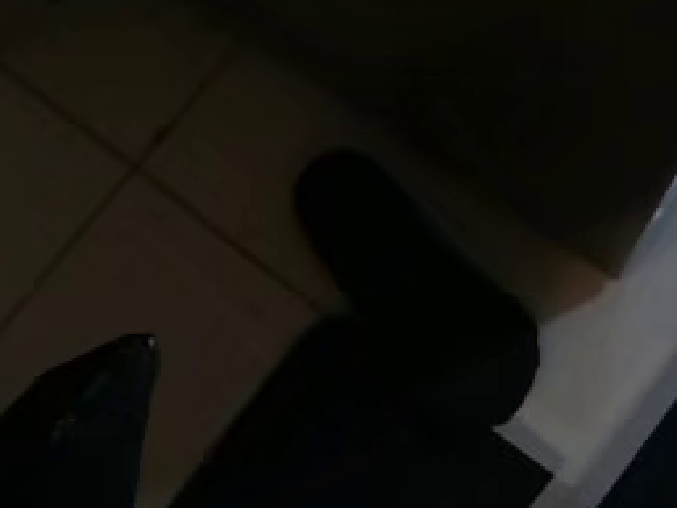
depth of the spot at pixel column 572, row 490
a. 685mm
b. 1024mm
a

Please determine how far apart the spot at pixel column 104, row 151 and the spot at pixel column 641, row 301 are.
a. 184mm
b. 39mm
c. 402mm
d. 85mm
c

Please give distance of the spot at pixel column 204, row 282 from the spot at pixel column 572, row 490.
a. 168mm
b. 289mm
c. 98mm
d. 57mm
b

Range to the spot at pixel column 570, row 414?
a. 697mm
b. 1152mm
a

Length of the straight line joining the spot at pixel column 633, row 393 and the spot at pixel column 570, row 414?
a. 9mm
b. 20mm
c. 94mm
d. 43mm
d

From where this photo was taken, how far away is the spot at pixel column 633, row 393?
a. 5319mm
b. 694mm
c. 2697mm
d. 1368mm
b

